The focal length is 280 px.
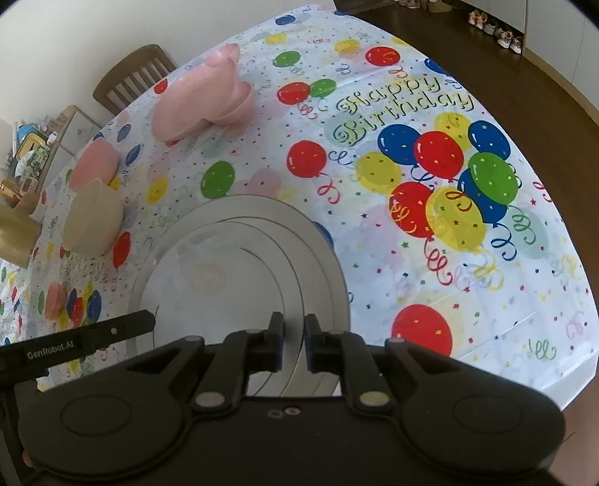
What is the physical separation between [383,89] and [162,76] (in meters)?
1.12

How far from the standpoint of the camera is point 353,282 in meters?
0.20

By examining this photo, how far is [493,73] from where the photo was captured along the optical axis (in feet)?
3.40

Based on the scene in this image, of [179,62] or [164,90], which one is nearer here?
[164,90]

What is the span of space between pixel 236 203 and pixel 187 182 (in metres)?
0.15

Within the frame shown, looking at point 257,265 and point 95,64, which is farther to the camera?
point 95,64

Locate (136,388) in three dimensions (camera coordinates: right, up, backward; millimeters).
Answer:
(-38, -33, -54)

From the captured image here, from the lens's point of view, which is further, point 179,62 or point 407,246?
point 179,62

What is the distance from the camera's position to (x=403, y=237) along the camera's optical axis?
0.652ft

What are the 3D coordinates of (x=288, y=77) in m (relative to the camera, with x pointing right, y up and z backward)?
(-0.008, 0.237, -0.320)

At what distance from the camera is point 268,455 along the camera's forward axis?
0.133 ft

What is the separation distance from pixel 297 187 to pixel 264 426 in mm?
222

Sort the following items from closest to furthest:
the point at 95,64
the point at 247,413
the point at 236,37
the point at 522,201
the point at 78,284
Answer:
1. the point at 247,413
2. the point at 522,201
3. the point at 78,284
4. the point at 236,37
5. the point at 95,64

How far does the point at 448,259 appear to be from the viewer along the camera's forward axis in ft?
0.59

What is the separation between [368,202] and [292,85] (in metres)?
0.21

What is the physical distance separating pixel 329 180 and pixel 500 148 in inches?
6.55

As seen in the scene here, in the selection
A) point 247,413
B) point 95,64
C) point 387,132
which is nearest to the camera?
point 247,413

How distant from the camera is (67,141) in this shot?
2.702 feet

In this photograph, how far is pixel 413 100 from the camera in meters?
0.24

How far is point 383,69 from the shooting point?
0.27 meters

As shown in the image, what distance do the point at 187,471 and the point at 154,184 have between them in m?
0.37

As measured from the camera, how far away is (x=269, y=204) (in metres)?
0.18

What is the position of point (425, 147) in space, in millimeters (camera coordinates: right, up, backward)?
(117, 95, -216)
